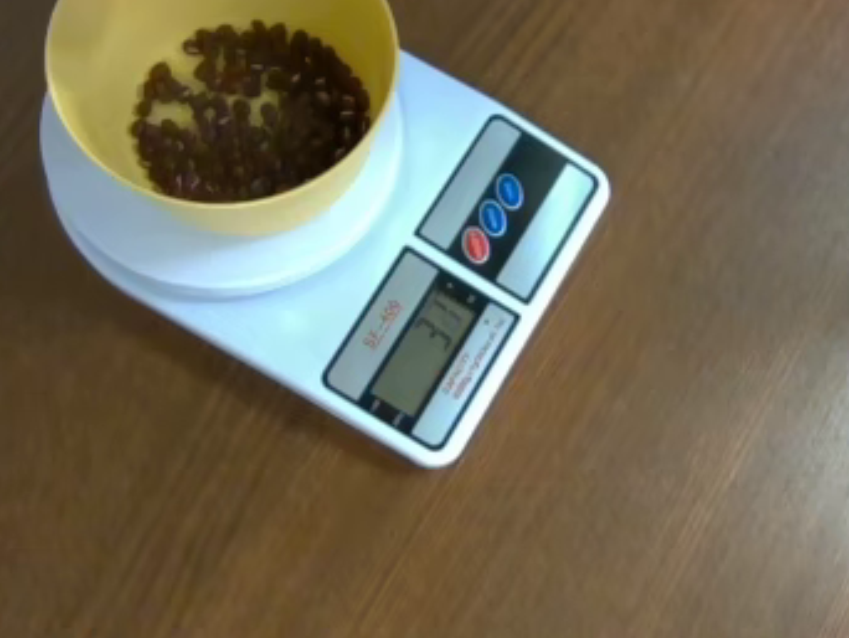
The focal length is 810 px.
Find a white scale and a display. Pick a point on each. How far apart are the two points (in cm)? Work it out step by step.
White scale: at (415, 279), depth ≈ 33.1 cm
Display: at (443, 323), depth ≈ 33.0 cm
Gap in the image plane ≈ 2.2 cm
Depth gap = 33.1 - 33.0 = 0.1 cm
Total distance = sqrt(gap in the image plane^2 + depth gap^2) = sqrt(2.2^2 + 0.1^2) = 2.2 cm
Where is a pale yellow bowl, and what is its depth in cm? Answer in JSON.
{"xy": [117, 31], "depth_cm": 29.8}
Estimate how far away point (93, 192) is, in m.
0.311
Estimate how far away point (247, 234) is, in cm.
29.9
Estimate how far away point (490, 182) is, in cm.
34.3
